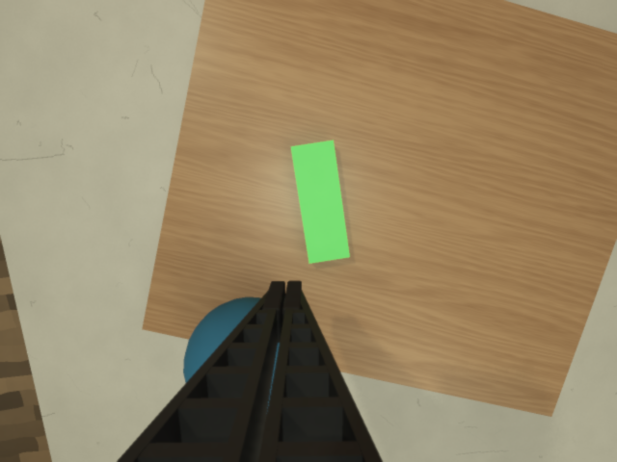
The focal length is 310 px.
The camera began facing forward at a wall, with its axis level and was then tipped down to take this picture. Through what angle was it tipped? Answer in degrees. 83 degrees
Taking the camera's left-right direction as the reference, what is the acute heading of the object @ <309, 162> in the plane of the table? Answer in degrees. 81 degrees
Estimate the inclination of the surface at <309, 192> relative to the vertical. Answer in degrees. 90 degrees
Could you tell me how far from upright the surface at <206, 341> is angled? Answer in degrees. 39 degrees
